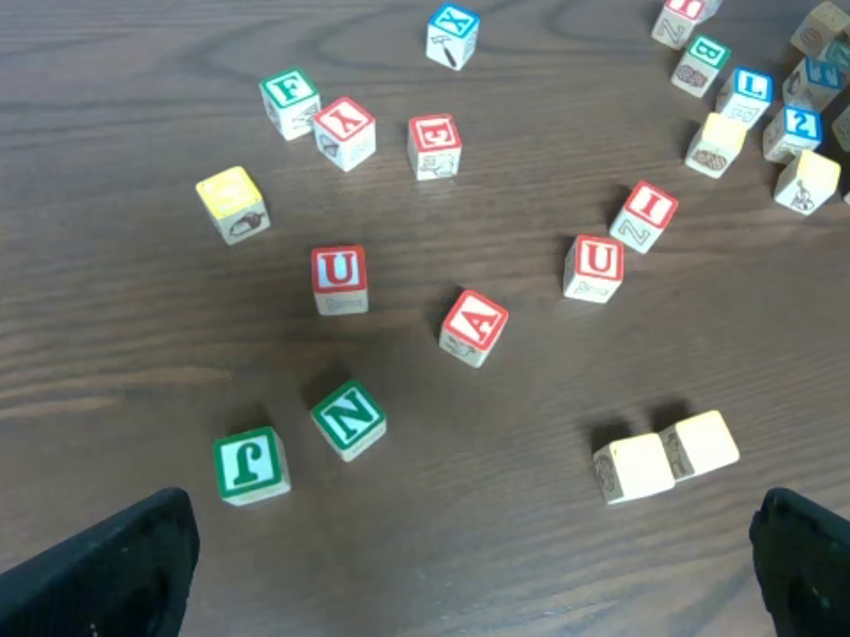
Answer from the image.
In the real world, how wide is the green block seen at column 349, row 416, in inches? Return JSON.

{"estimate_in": 1.2}

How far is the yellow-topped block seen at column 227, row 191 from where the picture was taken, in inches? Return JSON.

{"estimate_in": 13.6}

